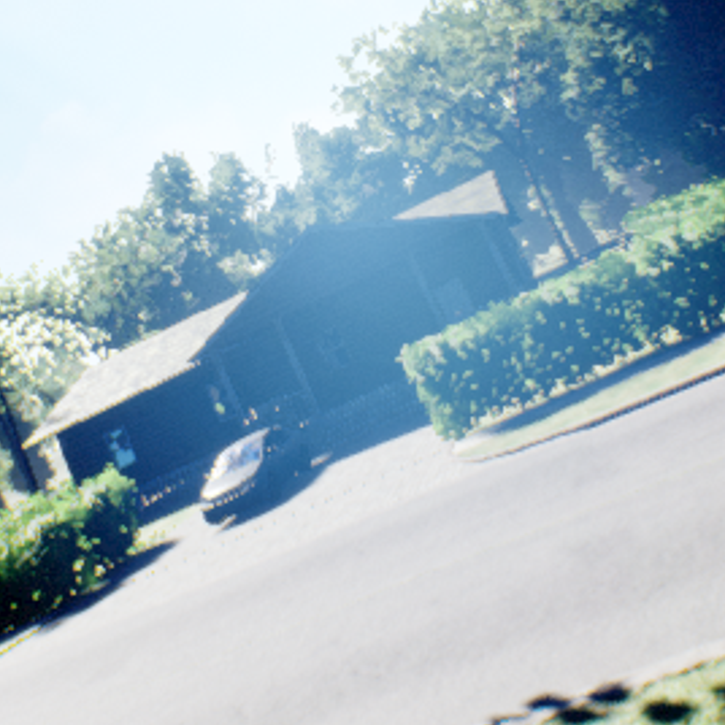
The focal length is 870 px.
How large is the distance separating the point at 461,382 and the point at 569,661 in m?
12.6

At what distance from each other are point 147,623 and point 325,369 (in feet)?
60.8

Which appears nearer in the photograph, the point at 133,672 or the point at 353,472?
the point at 133,672

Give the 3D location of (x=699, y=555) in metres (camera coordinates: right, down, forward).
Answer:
(2.99, 1.60, 8.60)

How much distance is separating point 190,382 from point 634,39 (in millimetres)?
35340

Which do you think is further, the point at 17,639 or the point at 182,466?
the point at 182,466

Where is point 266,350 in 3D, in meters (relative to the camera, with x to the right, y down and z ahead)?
(-3.87, -0.76, 34.69)

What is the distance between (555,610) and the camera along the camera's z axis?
8928mm

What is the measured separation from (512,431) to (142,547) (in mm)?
13821

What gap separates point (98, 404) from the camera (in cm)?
3587

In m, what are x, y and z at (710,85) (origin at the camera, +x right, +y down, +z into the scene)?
(22.64, -18.34, 55.39)

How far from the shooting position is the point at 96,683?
14.1 meters

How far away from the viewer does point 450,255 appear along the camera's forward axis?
3260 cm

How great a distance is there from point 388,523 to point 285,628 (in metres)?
3.42

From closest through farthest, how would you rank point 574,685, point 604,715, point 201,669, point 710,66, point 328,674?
point 604,715
point 574,685
point 328,674
point 201,669
point 710,66

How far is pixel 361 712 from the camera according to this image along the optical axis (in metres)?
8.77

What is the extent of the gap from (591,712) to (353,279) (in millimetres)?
22392

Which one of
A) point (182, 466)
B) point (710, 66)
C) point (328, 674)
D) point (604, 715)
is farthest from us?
point (710, 66)

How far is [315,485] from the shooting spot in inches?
909

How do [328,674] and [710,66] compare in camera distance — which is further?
[710,66]

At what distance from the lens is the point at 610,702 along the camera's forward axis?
673cm

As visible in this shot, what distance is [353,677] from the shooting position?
9.64 m

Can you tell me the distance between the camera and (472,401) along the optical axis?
65.9ft
